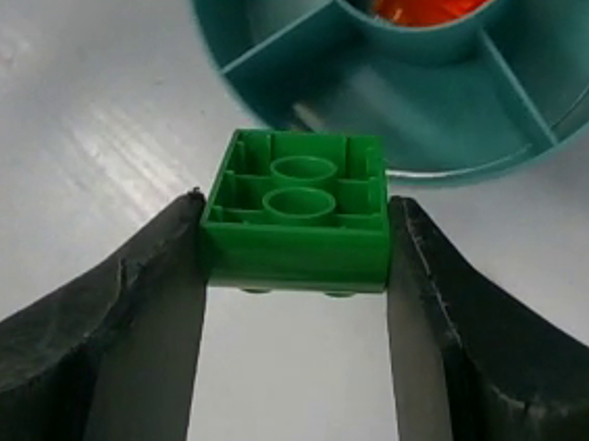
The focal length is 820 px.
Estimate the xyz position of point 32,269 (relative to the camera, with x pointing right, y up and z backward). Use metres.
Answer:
(-0.116, -0.021, -0.372)

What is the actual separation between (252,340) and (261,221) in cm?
21.8

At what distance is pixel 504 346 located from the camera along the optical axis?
83 mm

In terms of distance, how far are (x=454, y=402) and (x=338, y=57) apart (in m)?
0.256

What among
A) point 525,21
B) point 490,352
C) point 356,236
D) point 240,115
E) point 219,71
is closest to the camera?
point 490,352

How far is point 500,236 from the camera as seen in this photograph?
0.330m

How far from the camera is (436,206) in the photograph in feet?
1.097

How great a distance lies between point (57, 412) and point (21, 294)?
0.320 meters

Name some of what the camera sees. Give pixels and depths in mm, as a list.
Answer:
- green brick (300,211): 149 mm

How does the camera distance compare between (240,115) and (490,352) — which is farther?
(240,115)

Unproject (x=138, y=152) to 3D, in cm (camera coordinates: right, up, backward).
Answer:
(-6.7, 3.0, -35.8)

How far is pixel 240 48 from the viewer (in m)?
0.280

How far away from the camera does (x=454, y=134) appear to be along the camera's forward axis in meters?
0.306

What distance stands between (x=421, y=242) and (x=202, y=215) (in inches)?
1.55

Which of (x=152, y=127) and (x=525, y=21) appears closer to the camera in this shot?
(x=525, y=21)

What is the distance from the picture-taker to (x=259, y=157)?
0.166 metres

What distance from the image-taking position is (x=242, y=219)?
142 mm

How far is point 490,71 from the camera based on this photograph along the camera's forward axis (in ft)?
0.894
